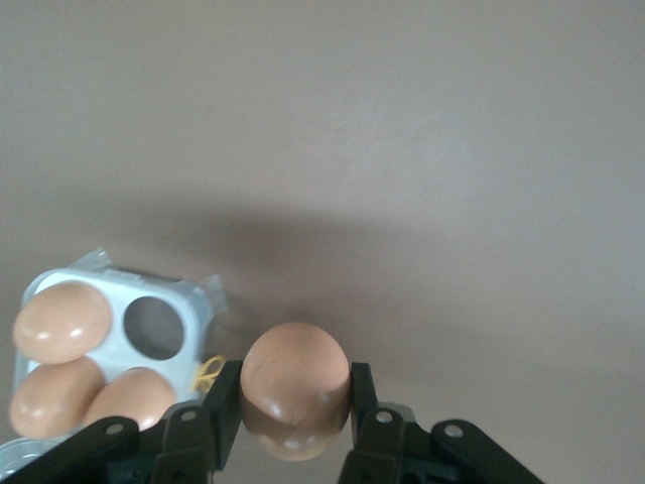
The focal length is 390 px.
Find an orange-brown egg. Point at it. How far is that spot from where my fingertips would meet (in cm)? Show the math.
Where the fingertips would meet: pixel (299, 385), depth ≈ 16.4 cm
Orange-brown egg: pixel (295, 389), depth ≈ 13.3 cm
Ahead = object depth − fingertip depth = 13.3 − 16.4 = -3.1 cm
Right of the fingertips ≈ 0.1 cm
Down from the fingertips ≈ -1.0 cm
Straight-line distance = √(ahead² + right² + down²) = √((-3.1)² + 0.1² + (-1.0)²) = 3.3 cm
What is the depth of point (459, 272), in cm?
25.0
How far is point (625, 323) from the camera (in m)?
0.251
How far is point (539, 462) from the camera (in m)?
0.265
